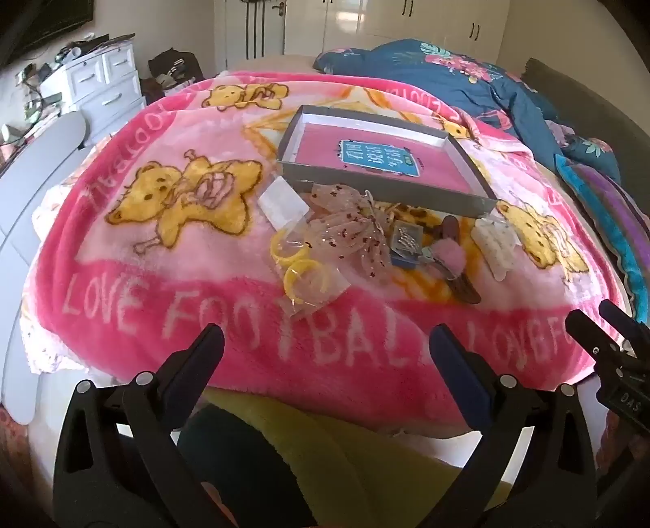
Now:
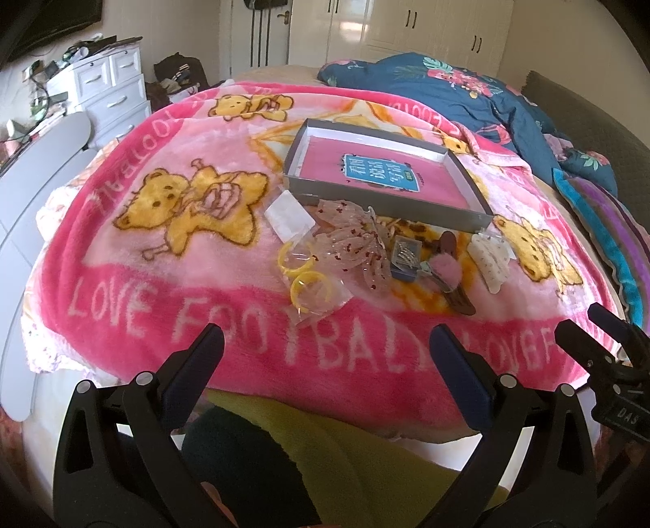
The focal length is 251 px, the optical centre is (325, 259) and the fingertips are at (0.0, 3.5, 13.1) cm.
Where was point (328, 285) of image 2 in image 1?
[323, 274]
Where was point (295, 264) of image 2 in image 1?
[288, 252]
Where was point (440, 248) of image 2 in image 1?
[442, 234]
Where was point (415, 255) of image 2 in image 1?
[416, 240]
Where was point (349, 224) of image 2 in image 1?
[345, 208]
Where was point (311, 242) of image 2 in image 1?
[305, 229]
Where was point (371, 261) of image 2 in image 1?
[369, 247]
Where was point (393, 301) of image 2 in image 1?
[394, 289]
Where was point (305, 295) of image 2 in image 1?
[300, 285]
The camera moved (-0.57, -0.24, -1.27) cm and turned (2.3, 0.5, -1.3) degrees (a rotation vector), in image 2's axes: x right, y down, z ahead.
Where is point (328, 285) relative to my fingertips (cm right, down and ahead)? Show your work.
In image 1: (323, 274)
Lens distortion: small
Corrected for the turn = (323, 274) rotated by (-2.3, -0.5, 1.3) degrees = (320, 284)
Parallax in x = 320 - 328 = -8 px, too small to triangulate
Depth: about 20.2 cm
Right of the camera = (x - centre x) * depth / focal length = (328 - 325) * 20.2 / 251 = 0.2 cm
Down from the camera = (y - centre y) * depth / focal length = (285 - 259) * 20.2 / 251 = 2.1 cm
Offset = (right, down, depth) - fingertips = (0.2, 2.1, 20.2) - (0.0, 3.5, 13.1) = (0.2, -1.4, 7.1) cm
Between the fingers? no
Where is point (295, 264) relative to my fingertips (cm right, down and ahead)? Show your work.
In image 1: (288, 252)
Lens distortion: small
Corrected for the turn = (288, 252) rotated by (-2.3, -0.5, 1.3) degrees = (286, 261)
Parallax in x = 286 - 295 = -9 px, too small to triangulate
Depth: about 23.0 cm
Right of the camera = (x - centre x) * depth / focal length = (295 - 325) * 23.0 / 251 = -2.7 cm
Down from the camera = (y - centre y) * depth / focal length = (264 - 259) * 23.0 / 251 = 0.5 cm
Offset = (right, down, depth) - fingertips = (-2.7, 0.5, 23.0) - (0.0, 3.5, 13.1) = (-2.7, -3.0, 9.9) cm
Between the fingers? no
